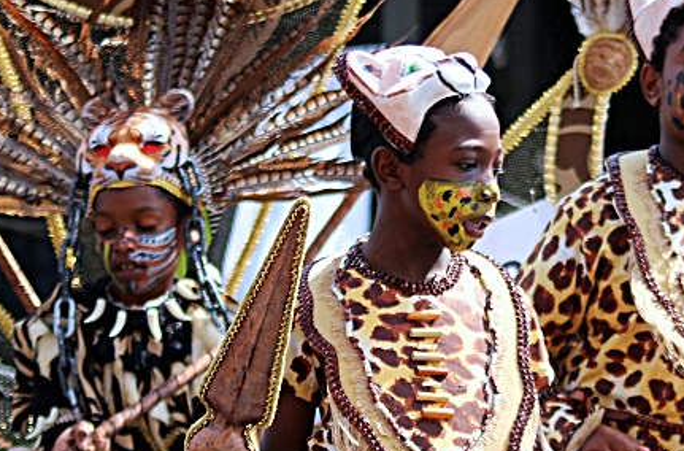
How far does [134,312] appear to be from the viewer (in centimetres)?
1170

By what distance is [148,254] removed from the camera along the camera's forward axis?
38.1ft

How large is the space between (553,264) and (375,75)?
0.77 m

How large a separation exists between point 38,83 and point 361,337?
12.0 ft

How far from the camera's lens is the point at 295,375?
30.3 feet

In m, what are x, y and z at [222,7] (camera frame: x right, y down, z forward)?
(-0.33, -0.60, 12.58)

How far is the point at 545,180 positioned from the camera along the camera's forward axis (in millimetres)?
13916

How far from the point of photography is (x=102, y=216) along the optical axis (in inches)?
459

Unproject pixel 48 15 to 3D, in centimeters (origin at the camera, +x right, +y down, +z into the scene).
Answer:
(-83, -59, 1295)

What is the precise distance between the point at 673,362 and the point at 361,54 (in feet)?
3.02

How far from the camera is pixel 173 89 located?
1241 cm

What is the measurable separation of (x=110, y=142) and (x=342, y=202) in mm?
1699

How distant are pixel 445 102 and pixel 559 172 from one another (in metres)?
4.69

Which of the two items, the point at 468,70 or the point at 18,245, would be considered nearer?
the point at 468,70

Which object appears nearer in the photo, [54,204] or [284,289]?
[284,289]

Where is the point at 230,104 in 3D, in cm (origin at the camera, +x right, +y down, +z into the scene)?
(-30, -33, 1253)

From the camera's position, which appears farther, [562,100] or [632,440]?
[562,100]

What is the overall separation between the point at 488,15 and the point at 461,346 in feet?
14.3

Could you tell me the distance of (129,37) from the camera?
41.3 feet

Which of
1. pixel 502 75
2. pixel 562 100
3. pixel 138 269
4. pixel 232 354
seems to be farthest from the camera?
pixel 502 75

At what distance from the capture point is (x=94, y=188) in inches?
461

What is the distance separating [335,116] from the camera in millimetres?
13037

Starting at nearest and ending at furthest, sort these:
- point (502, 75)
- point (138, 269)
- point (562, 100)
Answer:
point (138, 269), point (562, 100), point (502, 75)
